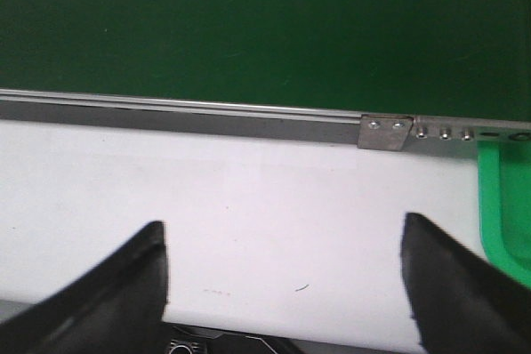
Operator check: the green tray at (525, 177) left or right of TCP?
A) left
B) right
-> B
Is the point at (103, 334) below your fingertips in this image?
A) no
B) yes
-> B
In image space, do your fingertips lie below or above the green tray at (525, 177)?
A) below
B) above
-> A
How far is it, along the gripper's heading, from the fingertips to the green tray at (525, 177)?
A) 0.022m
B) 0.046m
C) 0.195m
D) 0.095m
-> C
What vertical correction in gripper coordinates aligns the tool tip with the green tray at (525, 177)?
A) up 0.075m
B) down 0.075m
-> B
